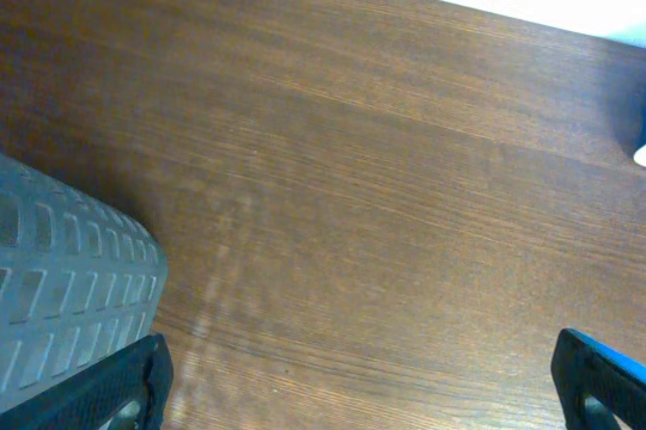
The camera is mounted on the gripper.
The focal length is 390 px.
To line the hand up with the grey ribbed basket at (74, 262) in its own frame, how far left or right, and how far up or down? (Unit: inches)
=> 6.6 inches left, 2.0 inches down
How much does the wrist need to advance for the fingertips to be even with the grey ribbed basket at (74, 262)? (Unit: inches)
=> 4.6 inches
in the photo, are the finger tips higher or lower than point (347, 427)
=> higher
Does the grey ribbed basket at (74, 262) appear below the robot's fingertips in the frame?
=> no
